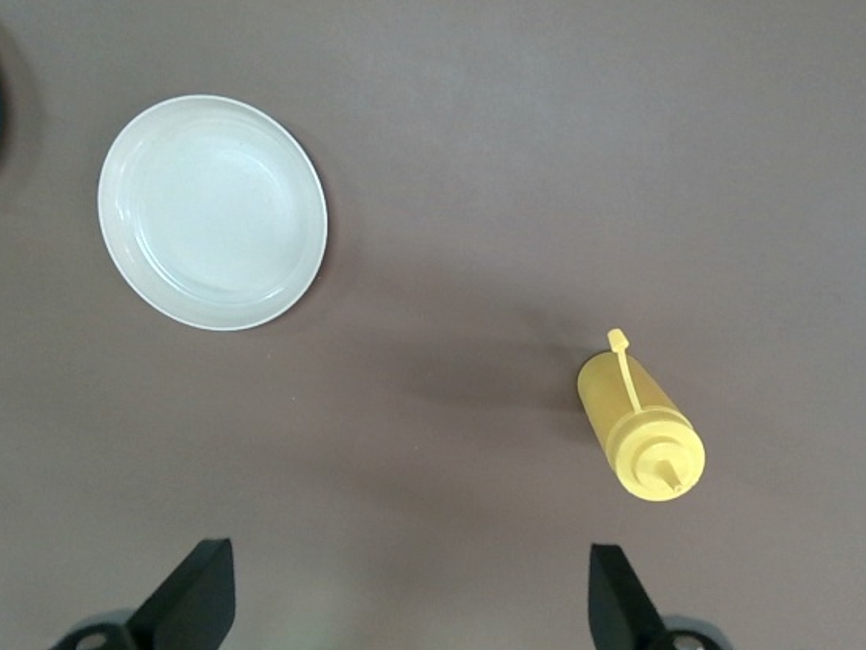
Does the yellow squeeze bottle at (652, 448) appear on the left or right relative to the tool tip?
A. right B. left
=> A
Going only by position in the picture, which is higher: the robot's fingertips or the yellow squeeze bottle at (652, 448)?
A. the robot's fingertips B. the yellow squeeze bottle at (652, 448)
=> B
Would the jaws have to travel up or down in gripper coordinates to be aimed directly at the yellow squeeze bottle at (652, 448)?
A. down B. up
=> A
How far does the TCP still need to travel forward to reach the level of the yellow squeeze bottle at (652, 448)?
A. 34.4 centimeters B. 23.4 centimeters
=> B
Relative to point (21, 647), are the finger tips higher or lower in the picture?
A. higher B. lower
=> A
